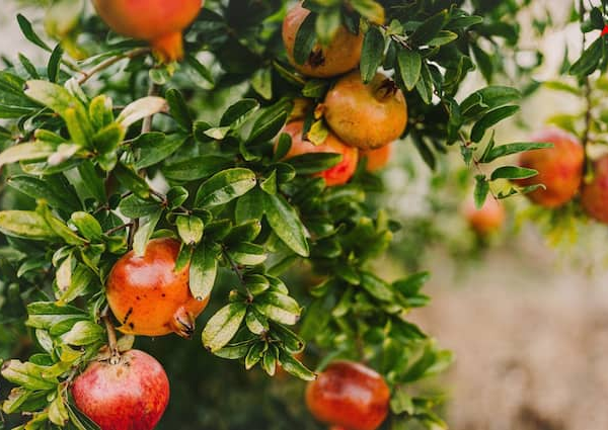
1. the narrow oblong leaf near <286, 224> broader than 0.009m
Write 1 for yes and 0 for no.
1
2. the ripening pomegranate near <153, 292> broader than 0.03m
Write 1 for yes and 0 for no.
1
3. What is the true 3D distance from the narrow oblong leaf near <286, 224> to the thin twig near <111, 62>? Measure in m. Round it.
0.20m
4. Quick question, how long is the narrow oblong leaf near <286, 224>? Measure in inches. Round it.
2in
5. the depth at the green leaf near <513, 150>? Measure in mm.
730mm
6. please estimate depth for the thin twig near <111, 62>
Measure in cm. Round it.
77cm
